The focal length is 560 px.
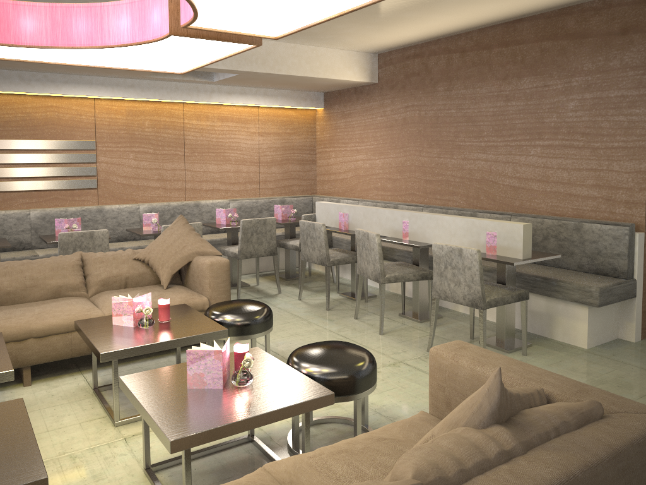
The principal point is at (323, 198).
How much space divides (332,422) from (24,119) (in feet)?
14.7

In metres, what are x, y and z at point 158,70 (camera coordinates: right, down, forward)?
(-1.07, -0.83, 3.62)

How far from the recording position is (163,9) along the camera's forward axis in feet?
8.52

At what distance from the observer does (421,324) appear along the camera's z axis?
4.44 meters

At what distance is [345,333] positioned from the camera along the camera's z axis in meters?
4.25

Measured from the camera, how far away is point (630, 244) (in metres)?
3.91

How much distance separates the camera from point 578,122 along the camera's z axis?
4354mm

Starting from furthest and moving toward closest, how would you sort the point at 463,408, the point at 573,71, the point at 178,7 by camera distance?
the point at 573,71, the point at 178,7, the point at 463,408

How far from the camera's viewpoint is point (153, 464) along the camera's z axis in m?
2.39

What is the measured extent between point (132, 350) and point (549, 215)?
3.32 metres

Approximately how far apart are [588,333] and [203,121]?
4.60 metres

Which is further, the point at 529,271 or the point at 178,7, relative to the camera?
the point at 529,271

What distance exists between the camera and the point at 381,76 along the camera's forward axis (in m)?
6.27

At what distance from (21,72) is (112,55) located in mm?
2834

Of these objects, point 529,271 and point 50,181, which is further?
point 50,181

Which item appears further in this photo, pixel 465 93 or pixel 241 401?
pixel 465 93

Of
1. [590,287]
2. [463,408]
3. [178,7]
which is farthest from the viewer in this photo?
[590,287]

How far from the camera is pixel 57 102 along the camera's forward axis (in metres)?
5.67

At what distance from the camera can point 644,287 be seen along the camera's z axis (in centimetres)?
401

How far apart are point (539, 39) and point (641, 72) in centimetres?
92

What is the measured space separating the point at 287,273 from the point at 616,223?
11.2 ft

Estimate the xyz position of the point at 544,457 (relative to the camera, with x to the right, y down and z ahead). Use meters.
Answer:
(0.52, 0.60, 1.30)

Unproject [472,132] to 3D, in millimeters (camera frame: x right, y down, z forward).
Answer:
(1400, -621, 5233)
